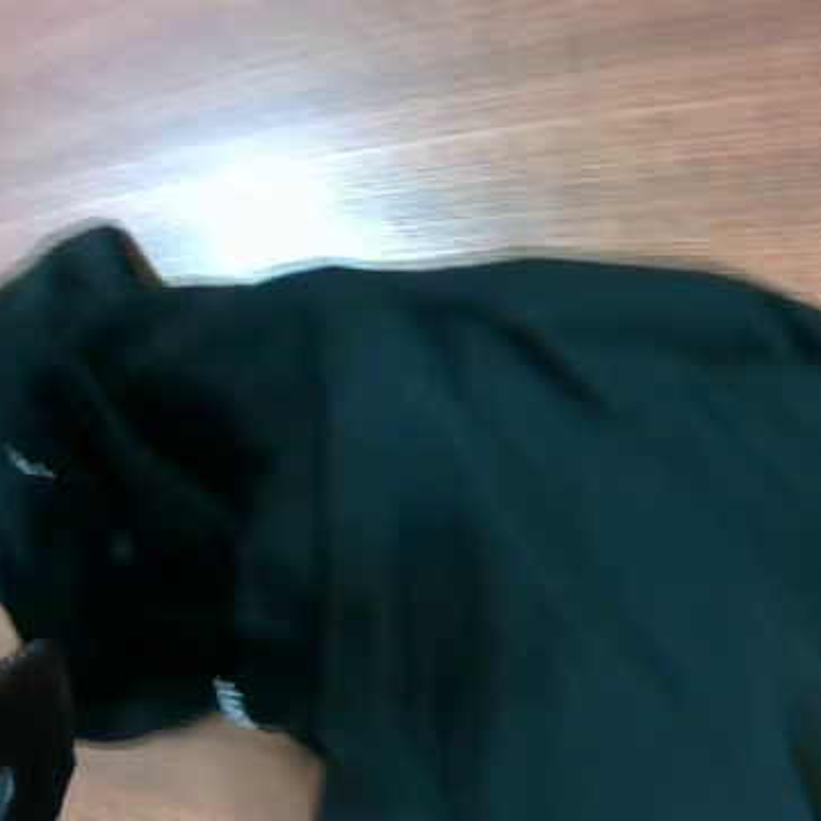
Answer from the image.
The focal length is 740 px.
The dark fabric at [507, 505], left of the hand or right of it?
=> right
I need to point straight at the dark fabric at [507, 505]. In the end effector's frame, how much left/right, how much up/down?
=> right by 1.8 centimetres, then down by 5.0 centimetres
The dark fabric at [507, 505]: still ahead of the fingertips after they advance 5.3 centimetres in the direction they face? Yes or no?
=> yes
